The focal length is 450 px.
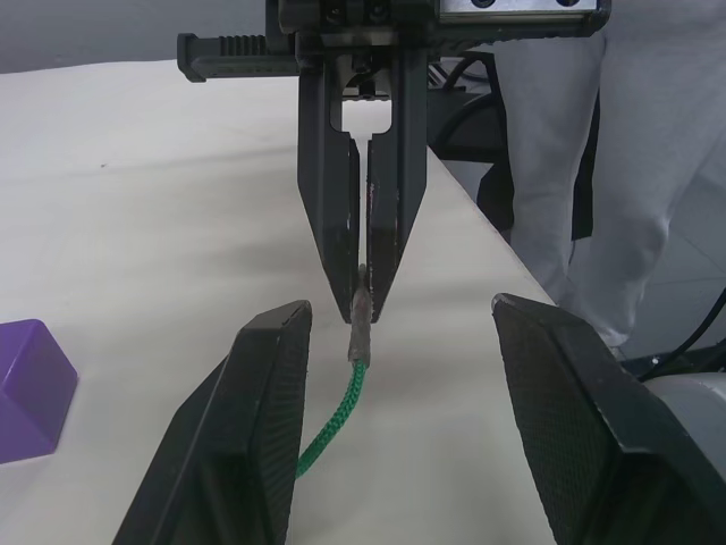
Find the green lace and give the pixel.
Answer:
(339,414)

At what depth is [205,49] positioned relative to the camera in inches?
5.08

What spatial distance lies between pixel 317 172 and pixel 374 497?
3.34 inches

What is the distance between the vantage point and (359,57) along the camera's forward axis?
120 mm

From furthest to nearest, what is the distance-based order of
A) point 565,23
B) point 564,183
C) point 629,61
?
point 564,183, point 629,61, point 565,23

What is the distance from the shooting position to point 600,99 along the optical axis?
2.177ft

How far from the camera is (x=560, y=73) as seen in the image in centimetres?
66.9

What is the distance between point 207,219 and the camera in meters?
0.225

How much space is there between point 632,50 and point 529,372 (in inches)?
26.19

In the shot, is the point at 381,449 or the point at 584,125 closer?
the point at 381,449

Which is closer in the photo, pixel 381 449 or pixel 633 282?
pixel 381 449

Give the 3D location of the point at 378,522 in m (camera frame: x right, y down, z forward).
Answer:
(0.004, 0.062, 0.109)

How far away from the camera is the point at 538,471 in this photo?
76mm

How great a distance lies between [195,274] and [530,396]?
0.153 m

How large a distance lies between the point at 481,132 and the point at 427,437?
33.27 inches

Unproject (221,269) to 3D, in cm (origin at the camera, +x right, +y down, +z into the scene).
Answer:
(-6.1, -0.1, 19.4)

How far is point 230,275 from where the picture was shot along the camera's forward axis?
0.624 ft

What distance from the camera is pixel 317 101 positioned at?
119 millimetres
